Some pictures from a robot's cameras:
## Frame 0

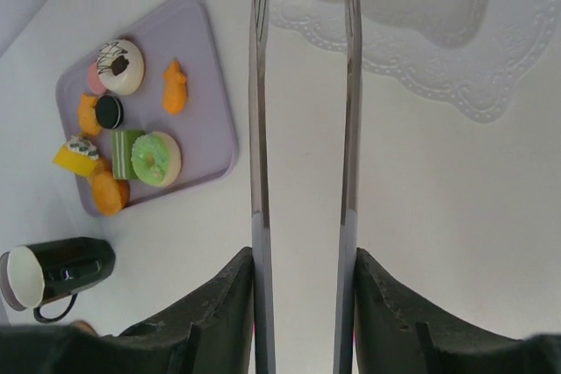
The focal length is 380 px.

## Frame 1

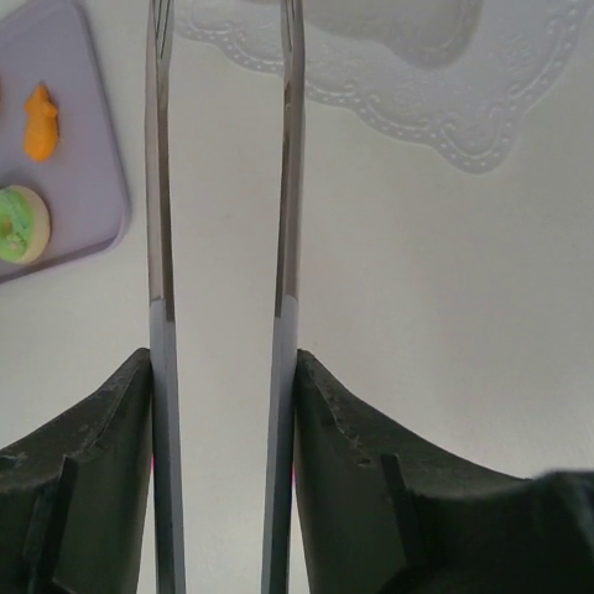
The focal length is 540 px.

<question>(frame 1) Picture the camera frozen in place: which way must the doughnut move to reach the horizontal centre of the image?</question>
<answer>right</answer>
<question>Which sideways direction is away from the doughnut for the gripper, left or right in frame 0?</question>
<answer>right</answer>
